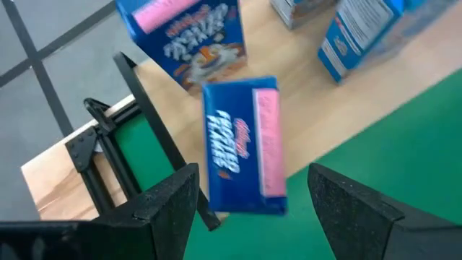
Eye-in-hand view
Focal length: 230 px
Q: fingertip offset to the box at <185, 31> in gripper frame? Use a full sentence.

The arm brings its fingertips to the box at <185, 31> by translating the gripper 4.2 cm left, 6.5 cm up and 7.0 cm forward.

